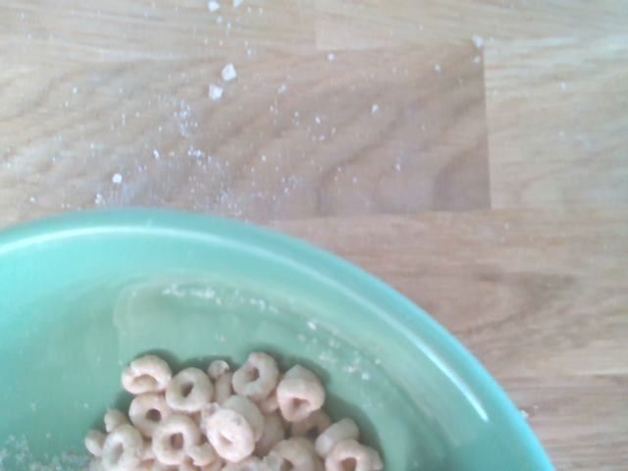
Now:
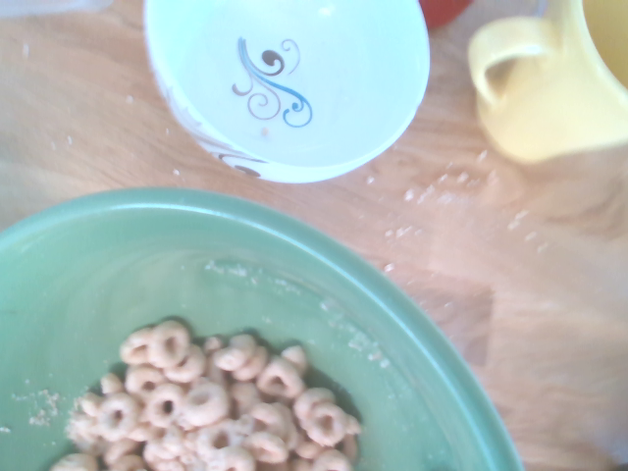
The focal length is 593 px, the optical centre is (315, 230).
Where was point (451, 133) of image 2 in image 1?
out of view
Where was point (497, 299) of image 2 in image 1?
[490, 64]
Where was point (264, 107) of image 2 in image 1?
out of view
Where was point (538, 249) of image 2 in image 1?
out of view
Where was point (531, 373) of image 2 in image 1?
[603, 195]
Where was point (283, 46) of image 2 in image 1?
out of view
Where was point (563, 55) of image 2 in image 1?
out of view
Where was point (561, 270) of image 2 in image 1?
out of view
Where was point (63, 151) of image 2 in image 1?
out of view
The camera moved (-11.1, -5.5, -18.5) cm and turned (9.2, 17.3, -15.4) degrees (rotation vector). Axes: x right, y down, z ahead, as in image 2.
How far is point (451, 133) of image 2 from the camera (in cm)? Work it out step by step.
Match in image 1: out of view, so can't triangulate
Depth by eye ~ 38.0 cm
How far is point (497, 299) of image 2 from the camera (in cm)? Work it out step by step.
Match in image 1: (490, 64)
Lens distortion: small
Without the rotation = (490, 64) rotated by (-9.2, -17.3, 15.4) degrees = (328, 193)
Shift in x = 328 - 497 = -169 px
Pixels from centre = 328 - 315 = 13 px
Depth = (focal length * move right - pixels from centre * move ahead) / shift = (593 * (-11.1) - 13 * (-18.5)) / (-169) = (-6582.3 - (-240.5)) / (-169) = -6341.8 / (-169) = 37.5 cm
